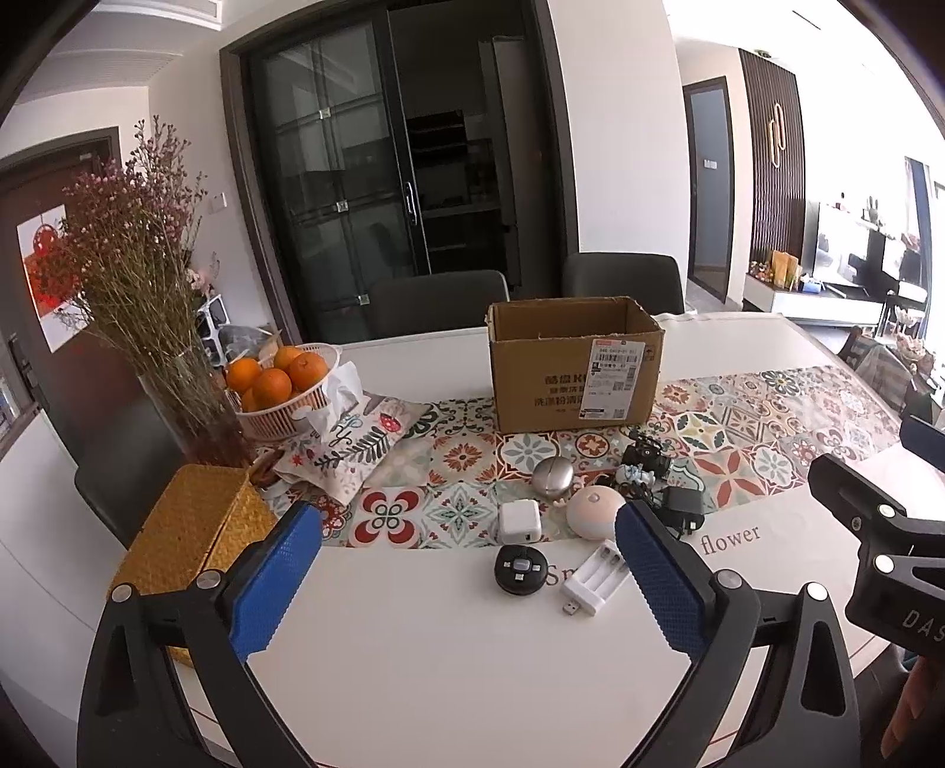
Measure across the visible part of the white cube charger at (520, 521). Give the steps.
Actual size ≈ 4.8 cm
Edge pixels: (498, 521), (541, 521)
Size in the image = 541 - 498 = 43 px
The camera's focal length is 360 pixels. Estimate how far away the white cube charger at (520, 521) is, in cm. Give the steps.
Distance from the camera = focal length * actual size / size in the image = 360 * 4.8 / 43 = 40.2 cm
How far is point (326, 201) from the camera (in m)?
1.493
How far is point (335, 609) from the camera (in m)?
0.337
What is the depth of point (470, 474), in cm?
48.7
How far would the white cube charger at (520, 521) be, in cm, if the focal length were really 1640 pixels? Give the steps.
Distance from the camera = focal length * actual size / size in the image = 1640 * 4.8 / 43 = 183.1 cm
